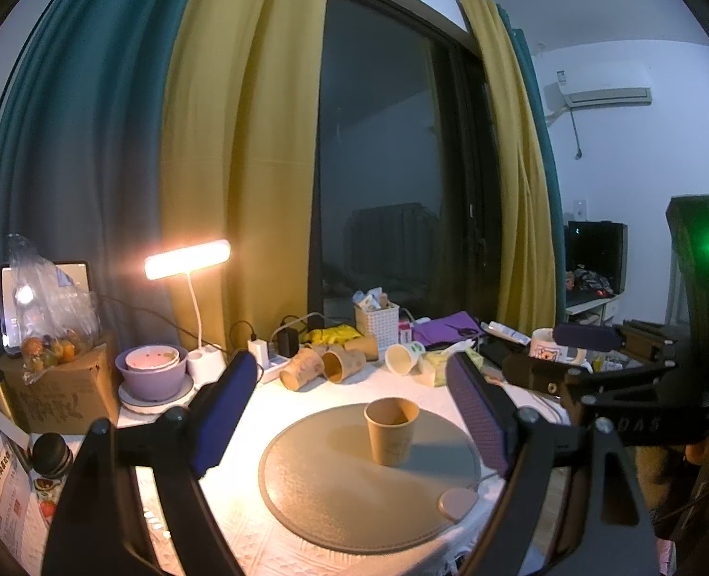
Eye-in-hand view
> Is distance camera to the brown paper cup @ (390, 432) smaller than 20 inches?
Yes.
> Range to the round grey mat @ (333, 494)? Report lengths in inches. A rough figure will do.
Around 12 inches.
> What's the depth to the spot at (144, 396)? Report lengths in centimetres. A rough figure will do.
Around 43 centimetres.
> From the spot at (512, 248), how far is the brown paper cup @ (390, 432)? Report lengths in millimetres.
Around 1147 millimetres.
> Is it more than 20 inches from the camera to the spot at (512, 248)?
Yes.
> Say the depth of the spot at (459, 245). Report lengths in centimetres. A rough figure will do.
Around 133 centimetres.
